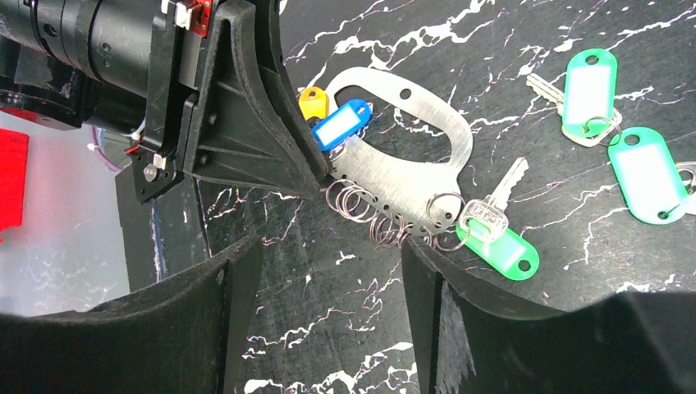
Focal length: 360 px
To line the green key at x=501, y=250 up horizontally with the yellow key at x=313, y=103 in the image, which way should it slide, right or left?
left
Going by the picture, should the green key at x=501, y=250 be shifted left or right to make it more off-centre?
right
